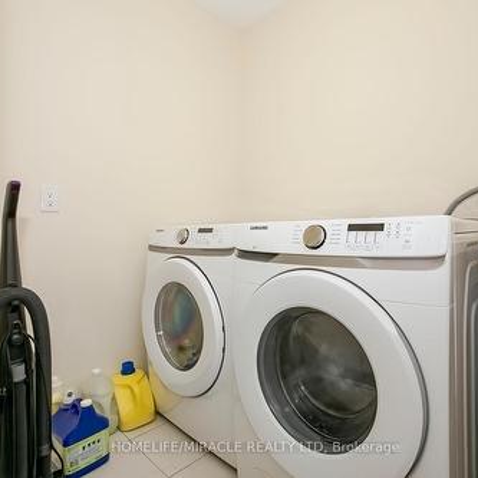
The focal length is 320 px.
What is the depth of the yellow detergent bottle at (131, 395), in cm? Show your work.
Endpoints: (128, 358), (137, 428)
Physical span ≈ 30.0 cm
Span in the image = √((137 − 128)² + (428 − 358)²) = 71 px
Depth = focal length × physical span / span in the image = 320 × 30.0 / 71 = 135.2 cm
